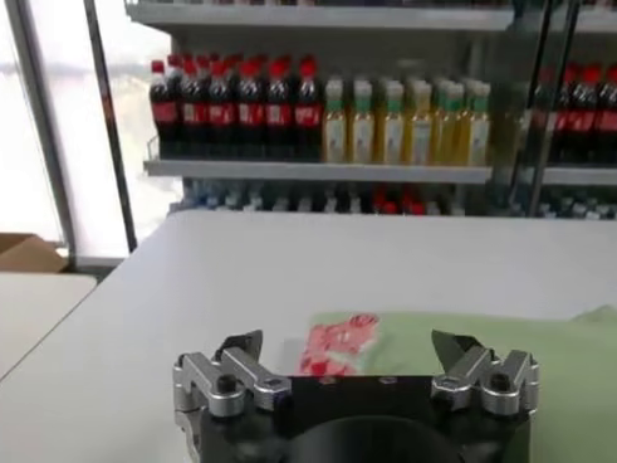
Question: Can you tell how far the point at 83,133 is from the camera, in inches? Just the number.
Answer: 68.5

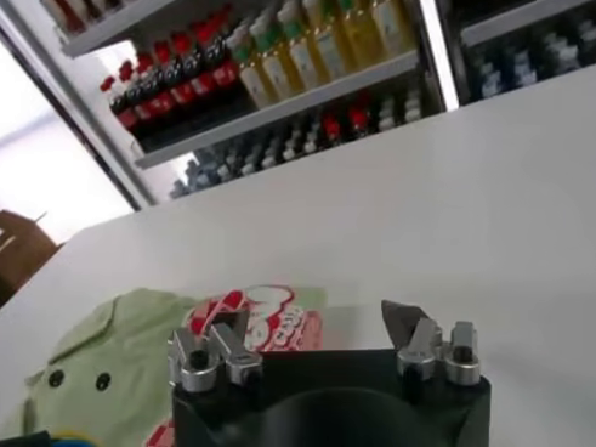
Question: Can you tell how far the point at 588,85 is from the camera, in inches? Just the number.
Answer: 14.4

